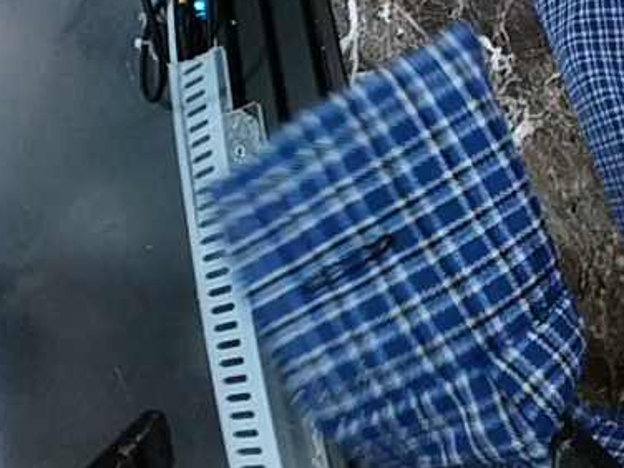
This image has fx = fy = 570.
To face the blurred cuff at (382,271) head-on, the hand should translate 0.2 inches right and 1.1 inches up.
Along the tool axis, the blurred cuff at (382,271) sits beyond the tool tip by 0.7 inches.
